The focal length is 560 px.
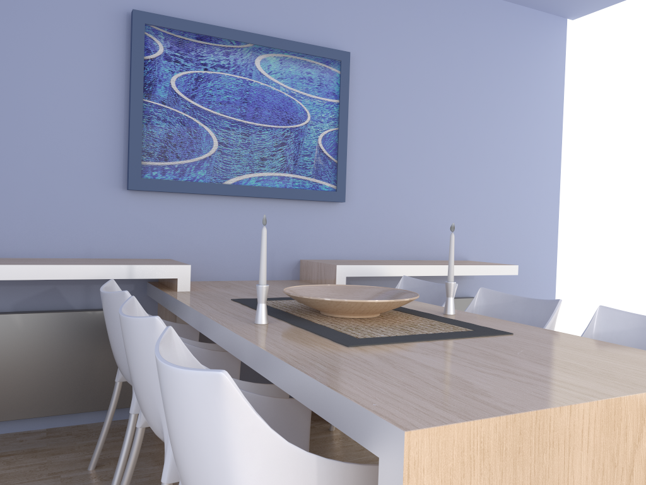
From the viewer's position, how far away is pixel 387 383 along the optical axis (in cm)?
113

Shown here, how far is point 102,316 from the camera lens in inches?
109

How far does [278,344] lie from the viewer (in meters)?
1.47

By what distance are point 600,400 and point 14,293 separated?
2.57m

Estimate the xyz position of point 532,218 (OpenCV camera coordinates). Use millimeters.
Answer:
(1566, -177, 4190)

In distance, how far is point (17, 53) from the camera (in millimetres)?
2645

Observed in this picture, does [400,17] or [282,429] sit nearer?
[282,429]

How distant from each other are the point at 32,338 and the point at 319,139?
6.02 feet

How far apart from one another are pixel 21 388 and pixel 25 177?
99 cm

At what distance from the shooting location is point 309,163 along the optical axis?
129 inches

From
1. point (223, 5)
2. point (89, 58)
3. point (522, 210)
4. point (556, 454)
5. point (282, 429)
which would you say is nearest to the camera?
point (556, 454)

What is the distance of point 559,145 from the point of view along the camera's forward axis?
429 cm

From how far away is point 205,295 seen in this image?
246 centimetres

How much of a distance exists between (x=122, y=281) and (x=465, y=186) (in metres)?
2.34

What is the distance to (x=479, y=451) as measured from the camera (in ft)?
3.05

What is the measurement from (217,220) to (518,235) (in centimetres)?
228

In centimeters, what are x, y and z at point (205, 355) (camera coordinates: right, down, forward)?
(-40, 39, 191)

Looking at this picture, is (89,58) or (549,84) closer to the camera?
(89,58)

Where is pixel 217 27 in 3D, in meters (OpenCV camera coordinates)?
(-0.56, -1.15, 3.00)

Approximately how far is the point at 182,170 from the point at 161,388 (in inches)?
79.6

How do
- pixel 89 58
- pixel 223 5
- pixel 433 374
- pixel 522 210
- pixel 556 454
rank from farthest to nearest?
pixel 522 210, pixel 223 5, pixel 89 58, pixel 433 374, pixel 556 454

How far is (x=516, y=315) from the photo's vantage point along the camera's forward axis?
2339mm
